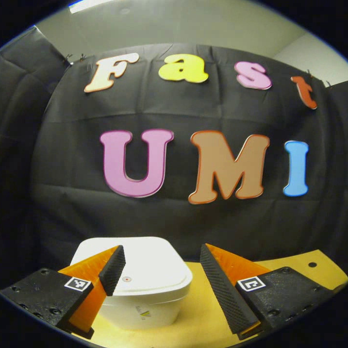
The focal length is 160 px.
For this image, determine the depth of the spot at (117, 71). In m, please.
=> Approximately 0.579 metres.
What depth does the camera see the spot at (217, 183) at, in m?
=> Approximately 0.566 metres.
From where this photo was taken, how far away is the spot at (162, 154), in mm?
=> Approximately 573 millimetres.
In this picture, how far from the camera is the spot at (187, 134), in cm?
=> Approximately 56.2 centimetres.
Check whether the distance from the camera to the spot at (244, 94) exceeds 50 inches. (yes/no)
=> No.
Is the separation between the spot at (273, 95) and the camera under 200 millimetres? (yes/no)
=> No.
